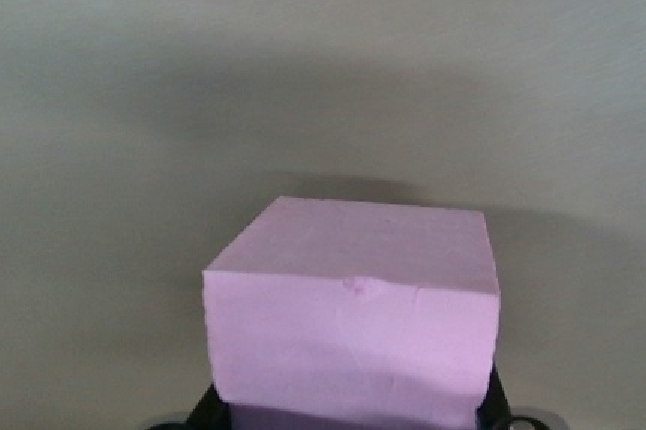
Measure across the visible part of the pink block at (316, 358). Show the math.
Physical size ≈ 5.8 cm
Endpoints: (210, 358), (492, 358)
Apparent size = 492 − 210 = 282 px
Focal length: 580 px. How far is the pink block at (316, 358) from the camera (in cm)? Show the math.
Distance from the camera = focal length × physical size / apparent size = 580 × 5.8 / 282 = 11.9 cm
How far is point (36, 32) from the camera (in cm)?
23.4
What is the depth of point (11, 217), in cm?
24.8
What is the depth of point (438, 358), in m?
0.12
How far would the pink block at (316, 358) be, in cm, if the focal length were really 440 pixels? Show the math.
Distance from the camera = focal length × physical size / apparent size = 440 × 5.8 / 282 = 9.0 cm
